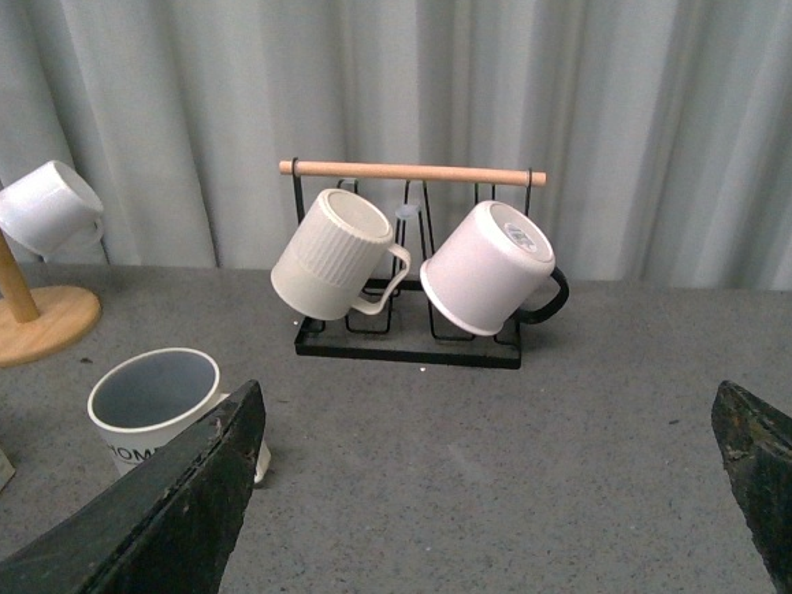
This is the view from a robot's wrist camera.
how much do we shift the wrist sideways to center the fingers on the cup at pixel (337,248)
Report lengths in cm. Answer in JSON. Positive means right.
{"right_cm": -9.0}
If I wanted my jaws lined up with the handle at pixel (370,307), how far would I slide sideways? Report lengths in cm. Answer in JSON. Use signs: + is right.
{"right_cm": -7.0}
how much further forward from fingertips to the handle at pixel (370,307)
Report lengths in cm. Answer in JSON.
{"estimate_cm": 36.3}
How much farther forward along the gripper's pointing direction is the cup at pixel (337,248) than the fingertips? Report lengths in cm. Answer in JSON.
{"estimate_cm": 33.4}
